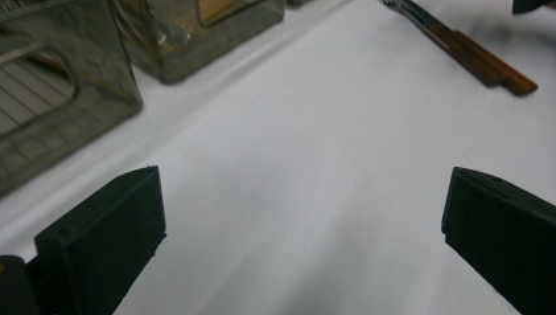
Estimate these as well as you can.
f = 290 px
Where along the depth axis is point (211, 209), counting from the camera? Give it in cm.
14.9 cm
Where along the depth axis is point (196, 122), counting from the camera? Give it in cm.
18.7 cm
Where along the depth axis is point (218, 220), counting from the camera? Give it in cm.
14.6 cm
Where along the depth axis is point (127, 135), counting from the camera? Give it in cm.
17.4 cm
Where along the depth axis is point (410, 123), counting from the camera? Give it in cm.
20.7 cm
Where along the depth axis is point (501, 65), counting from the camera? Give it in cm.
25.1 cm
